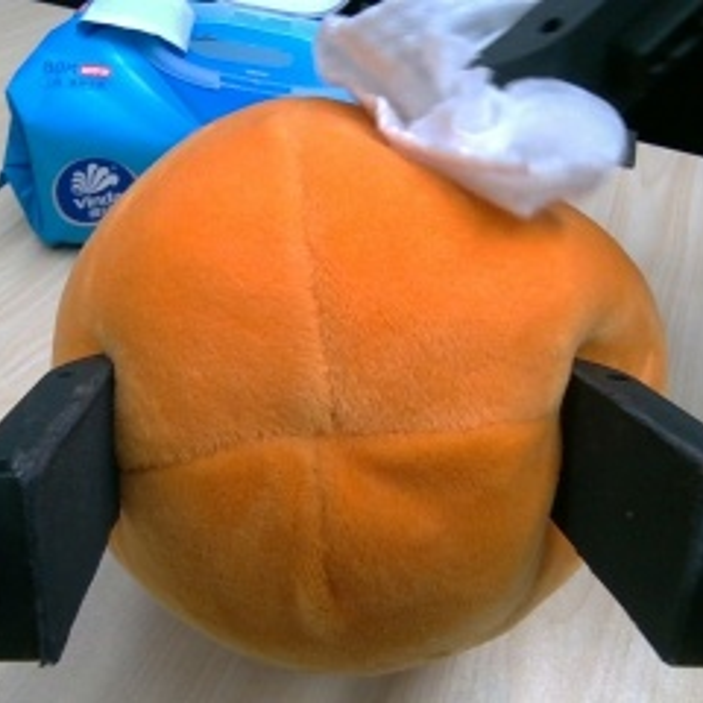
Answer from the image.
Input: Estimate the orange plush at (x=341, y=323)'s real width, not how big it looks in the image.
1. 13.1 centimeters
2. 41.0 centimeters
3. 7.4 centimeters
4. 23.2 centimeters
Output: 3. 7.4 centimeters
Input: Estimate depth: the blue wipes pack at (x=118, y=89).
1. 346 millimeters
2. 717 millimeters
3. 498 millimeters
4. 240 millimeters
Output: 4. 240 millimeters
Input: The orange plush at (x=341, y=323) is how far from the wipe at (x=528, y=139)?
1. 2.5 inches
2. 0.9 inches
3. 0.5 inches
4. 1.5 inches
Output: 4. 1.5 inches
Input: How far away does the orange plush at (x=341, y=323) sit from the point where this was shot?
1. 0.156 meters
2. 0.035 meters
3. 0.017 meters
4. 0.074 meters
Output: 4. 0.074 meters
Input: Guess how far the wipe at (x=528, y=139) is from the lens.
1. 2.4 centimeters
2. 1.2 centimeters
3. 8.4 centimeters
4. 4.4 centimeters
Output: 3. 8.4 centimeters
